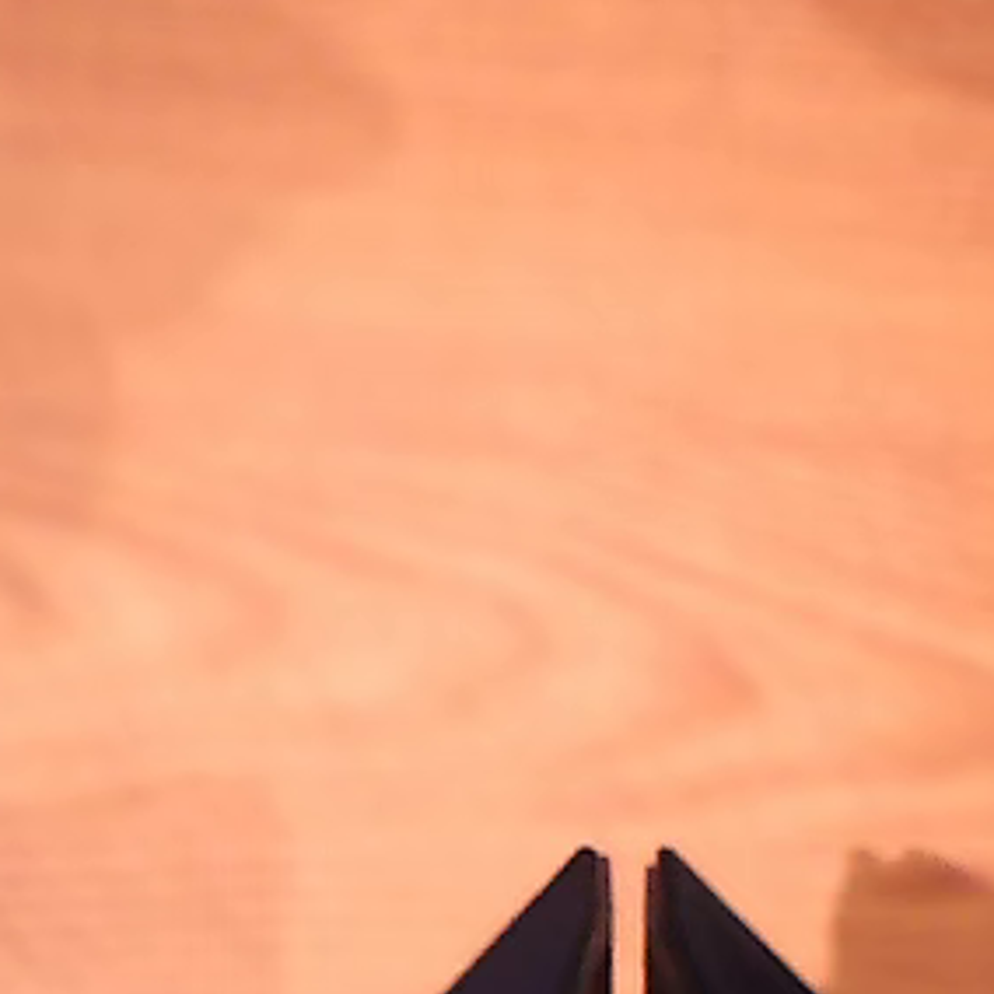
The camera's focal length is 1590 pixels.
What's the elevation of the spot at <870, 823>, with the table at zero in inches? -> About 0.0 inches.
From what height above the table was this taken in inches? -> About 8.0 inches.
